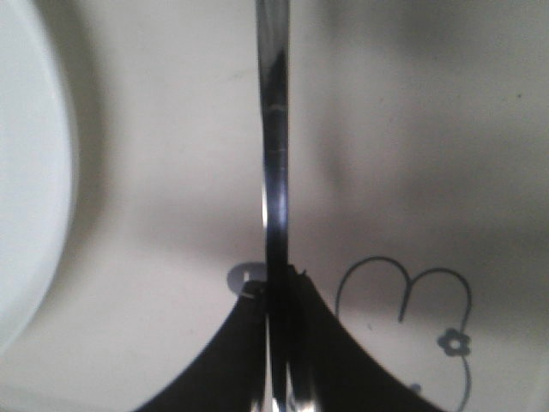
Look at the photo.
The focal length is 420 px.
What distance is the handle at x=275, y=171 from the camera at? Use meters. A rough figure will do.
about 0.11m
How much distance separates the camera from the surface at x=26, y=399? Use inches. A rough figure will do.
about 7in
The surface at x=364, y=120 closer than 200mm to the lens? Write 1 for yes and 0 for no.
1
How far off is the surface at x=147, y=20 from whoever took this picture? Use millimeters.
about 145mm
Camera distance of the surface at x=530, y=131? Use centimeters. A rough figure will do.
about 14cm
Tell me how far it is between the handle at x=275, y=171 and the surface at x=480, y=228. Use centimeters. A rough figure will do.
about 8cm
